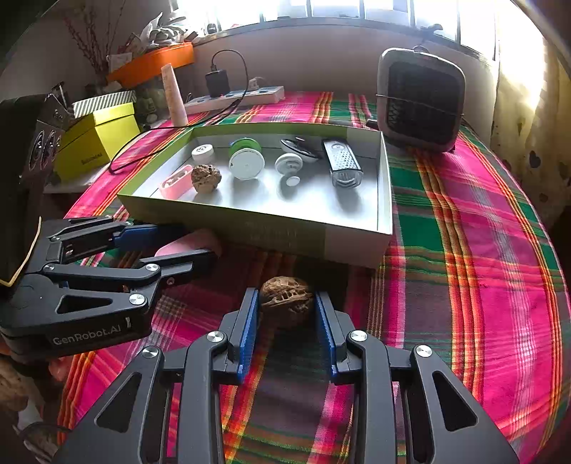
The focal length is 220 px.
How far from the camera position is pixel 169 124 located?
0.421m

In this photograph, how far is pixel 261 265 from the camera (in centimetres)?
14.7

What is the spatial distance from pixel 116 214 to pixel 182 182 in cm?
10.8

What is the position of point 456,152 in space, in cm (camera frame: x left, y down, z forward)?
(-25.9, -12.9, 23.3)

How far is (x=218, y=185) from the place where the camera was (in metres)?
0.210

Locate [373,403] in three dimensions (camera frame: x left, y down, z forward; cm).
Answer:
(-2.5, 4.6, 4.5)

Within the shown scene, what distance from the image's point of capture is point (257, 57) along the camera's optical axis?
1.507 feet

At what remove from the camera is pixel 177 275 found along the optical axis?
0.357ft

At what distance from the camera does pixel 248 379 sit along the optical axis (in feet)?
0.328

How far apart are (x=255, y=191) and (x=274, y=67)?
517mm

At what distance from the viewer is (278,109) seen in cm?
35.8

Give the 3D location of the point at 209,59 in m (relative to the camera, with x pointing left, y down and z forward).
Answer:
(0.227, -0.550, 0.475)

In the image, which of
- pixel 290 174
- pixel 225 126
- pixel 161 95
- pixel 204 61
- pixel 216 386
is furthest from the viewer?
pixel 204 61

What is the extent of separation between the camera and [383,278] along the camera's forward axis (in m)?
0.130

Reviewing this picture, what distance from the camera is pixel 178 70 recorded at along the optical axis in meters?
0.458

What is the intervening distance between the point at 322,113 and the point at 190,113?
0.330m

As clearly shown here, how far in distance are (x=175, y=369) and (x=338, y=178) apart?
0.173 meters

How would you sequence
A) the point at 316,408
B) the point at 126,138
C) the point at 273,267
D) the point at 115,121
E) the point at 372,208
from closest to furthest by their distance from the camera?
the point at 316,408, the point at 273,267, the point at 372,208, the point at 115,121, the point at 126,138

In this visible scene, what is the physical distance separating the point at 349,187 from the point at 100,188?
0.380 meters

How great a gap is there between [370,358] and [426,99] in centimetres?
27.5

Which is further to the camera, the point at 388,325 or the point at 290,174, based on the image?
the point at 290,174

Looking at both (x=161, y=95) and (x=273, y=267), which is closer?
(x=273, y=267)

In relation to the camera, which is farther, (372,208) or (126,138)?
(126,138)
